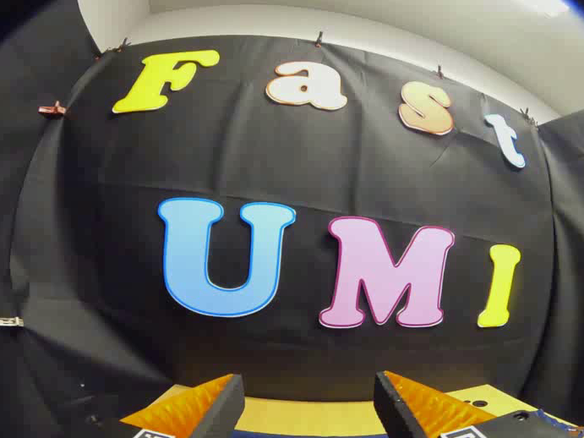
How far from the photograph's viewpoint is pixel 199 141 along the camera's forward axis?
28.40 inches

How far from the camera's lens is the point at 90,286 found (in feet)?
2.127

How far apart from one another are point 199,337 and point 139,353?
22.8cm

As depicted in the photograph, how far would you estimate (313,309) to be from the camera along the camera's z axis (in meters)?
0.636

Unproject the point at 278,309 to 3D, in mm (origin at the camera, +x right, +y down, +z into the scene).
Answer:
(-36, 253, 637)

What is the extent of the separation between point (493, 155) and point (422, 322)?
27.66 inches

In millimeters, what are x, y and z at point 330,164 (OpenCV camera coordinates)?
(101, -169, 715)

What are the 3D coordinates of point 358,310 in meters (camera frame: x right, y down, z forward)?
(0.169, 0.261, 0.631)

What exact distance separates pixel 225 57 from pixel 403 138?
702 millimetres

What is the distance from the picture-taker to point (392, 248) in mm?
670

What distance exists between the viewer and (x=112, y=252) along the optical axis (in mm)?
664

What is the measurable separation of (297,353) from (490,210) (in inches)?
30.13

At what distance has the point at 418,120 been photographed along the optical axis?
75.5 centimetres

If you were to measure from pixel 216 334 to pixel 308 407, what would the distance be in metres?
0.379

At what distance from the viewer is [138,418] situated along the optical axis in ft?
0.221

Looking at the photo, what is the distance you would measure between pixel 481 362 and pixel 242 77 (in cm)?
133.7

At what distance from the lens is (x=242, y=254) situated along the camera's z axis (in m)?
0.663

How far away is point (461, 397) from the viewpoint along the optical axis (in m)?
0.563
